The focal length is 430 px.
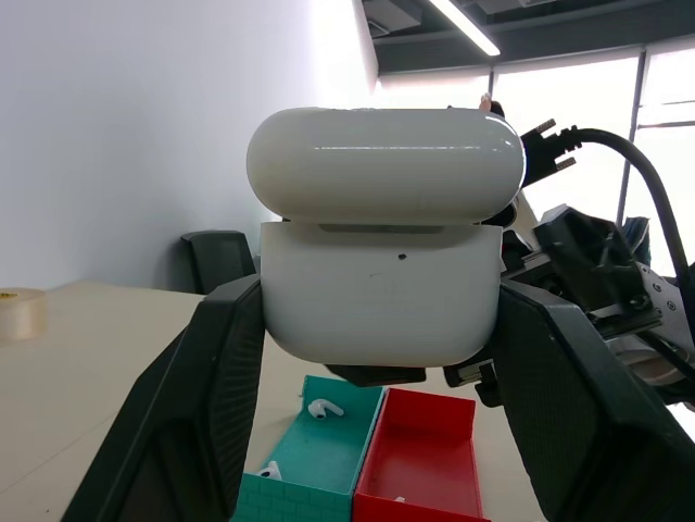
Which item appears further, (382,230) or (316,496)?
(316,496)

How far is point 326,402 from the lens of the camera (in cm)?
41.1

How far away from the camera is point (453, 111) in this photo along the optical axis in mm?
76

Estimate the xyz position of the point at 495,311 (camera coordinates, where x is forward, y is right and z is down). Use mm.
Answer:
(88, 30, 10)

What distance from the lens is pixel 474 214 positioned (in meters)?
0.078

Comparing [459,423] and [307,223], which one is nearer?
[307,223]

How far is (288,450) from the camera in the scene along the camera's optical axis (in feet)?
1.163

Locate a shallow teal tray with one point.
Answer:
(326, 456)

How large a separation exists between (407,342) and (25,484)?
0.344 meters

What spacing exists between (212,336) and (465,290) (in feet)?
0.158

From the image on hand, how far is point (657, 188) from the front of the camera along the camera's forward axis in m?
0.177

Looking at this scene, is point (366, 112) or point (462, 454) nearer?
point (366, 112)

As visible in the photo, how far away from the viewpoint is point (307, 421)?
0.403 m

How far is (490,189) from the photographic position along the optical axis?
0.075 meters

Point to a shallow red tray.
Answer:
(422, 451)

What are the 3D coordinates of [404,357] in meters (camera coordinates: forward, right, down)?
(0.088, 0.011, 0.019)

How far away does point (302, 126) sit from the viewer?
7.6 centimetres

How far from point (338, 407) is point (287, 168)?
0.372m
